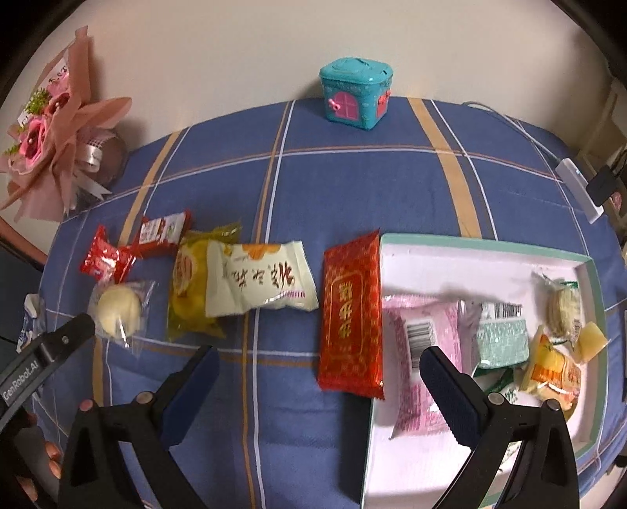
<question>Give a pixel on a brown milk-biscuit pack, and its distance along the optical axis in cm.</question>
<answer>Brown milk-biscuit pack not visible.</answer>
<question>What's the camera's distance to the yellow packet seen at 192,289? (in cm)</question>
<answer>~17.3 cm.</answer>
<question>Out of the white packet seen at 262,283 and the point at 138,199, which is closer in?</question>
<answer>The white packet seen at 262,283.</answer>
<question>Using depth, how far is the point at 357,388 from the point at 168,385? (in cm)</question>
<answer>~11.7 cm.</answer>
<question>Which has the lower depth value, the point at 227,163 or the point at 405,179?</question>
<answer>The point at 405,179.</answer>
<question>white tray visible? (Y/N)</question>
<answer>Y.</answer>
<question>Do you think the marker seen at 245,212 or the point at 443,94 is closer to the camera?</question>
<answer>Not in this picture.</answer>
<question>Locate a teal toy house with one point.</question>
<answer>354,91</answer>
